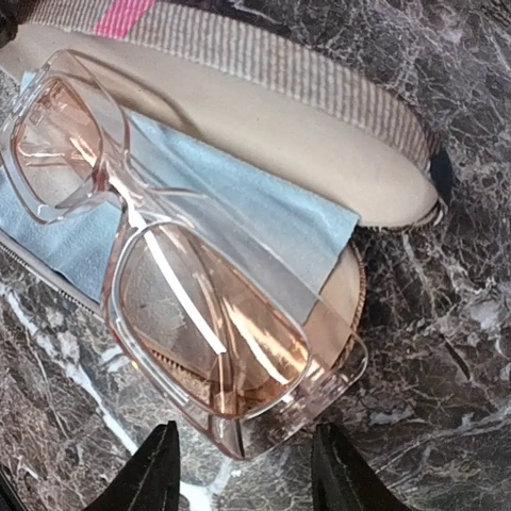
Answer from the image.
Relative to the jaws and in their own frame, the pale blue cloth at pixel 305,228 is two centimetres to the right, five centimetres up and three centimetres forward.
